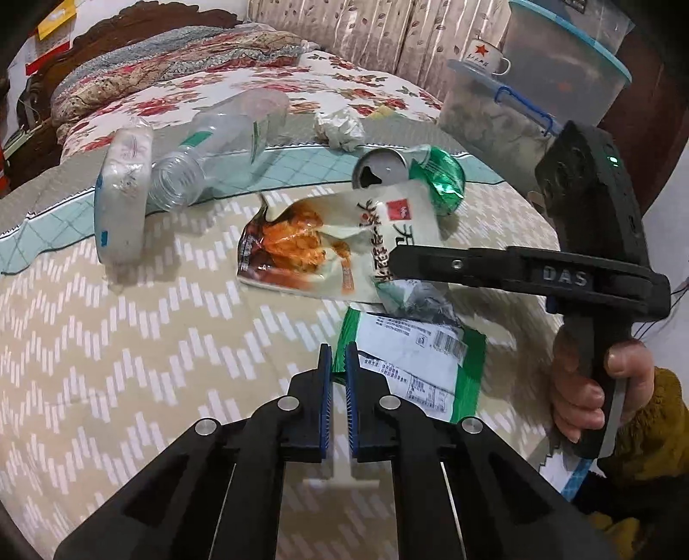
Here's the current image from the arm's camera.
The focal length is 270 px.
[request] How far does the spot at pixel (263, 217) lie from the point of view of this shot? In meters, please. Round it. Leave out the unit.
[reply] 0.15
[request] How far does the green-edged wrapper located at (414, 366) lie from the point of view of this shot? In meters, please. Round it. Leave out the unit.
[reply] 0.13
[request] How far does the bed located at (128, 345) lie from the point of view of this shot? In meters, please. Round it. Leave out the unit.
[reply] 0.10
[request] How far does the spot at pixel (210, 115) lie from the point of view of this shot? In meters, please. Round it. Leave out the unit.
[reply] 0.16
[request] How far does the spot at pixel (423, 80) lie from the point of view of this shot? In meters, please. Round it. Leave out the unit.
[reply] 0.98
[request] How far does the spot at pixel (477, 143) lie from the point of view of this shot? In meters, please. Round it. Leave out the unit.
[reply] 0.53
